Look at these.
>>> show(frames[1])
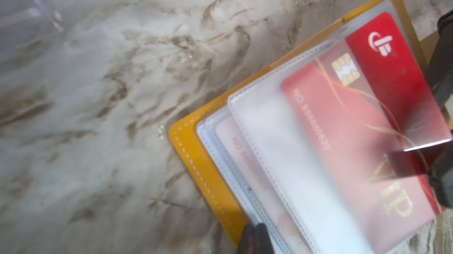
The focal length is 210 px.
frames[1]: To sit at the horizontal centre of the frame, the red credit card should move left.
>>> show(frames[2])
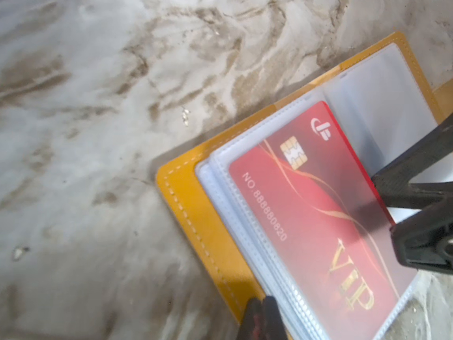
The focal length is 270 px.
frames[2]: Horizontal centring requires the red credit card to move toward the left.
